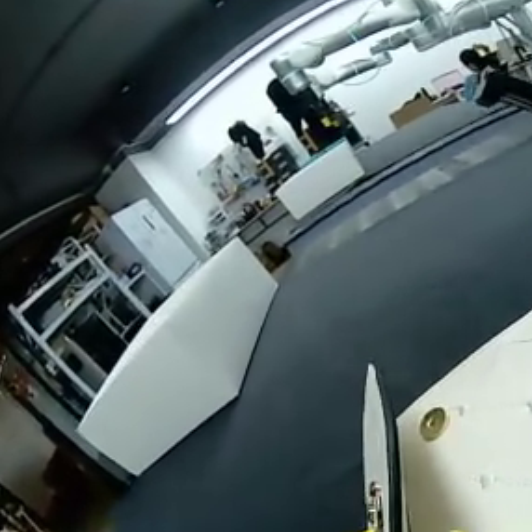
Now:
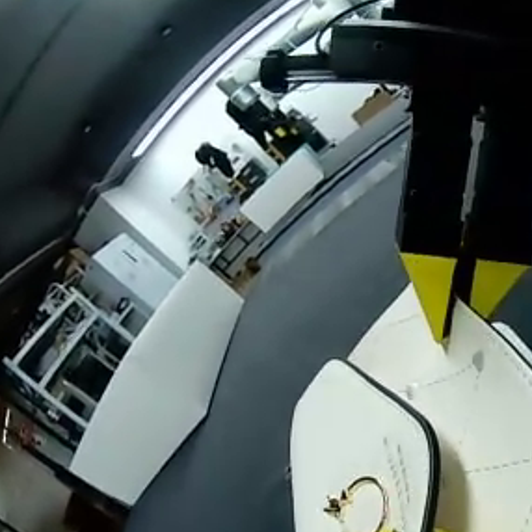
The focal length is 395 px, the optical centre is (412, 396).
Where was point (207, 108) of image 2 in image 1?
[248, 86]
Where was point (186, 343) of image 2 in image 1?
[222, 318]
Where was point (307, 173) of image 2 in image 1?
[347, 168]
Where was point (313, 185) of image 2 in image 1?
[352, 180]
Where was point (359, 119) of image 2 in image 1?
[397, 122]
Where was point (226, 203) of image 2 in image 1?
[251, 184]
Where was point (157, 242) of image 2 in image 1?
[177, 213]
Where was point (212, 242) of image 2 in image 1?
[232, 221]
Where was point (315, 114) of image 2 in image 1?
[353, 109]
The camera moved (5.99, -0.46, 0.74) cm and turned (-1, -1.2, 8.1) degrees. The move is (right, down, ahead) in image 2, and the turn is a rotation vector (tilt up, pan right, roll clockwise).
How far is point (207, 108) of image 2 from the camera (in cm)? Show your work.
Match in image 1: (248, 86)
Lens distortion: too large to triangulate
Estimated depth: about 383.0 cm
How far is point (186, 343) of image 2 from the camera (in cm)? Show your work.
Match in image 1: (222, 318)
Lens distortion: too large to triangulate
Estimated depth: about 54.8 cm
